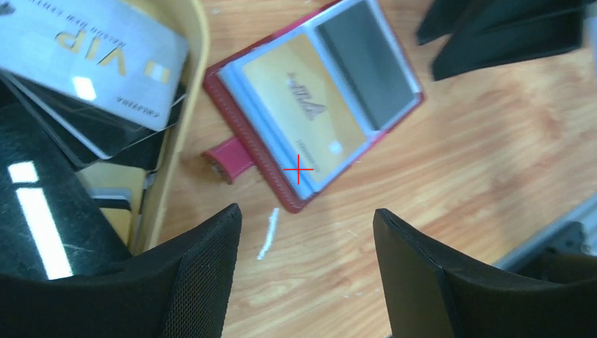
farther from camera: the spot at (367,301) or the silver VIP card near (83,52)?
spot at (367,301)
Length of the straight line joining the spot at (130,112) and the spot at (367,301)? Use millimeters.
198
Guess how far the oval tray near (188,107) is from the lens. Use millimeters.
149
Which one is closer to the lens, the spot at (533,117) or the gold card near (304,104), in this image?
gold card near (304,104)
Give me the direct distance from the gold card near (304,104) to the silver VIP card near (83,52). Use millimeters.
118
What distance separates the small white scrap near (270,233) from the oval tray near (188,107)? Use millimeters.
95
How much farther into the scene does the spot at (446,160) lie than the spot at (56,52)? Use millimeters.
155
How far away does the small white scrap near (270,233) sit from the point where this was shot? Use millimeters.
206
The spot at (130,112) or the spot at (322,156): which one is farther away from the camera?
spot at (322,156)
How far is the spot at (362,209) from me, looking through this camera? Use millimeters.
241
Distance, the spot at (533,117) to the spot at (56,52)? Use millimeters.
437
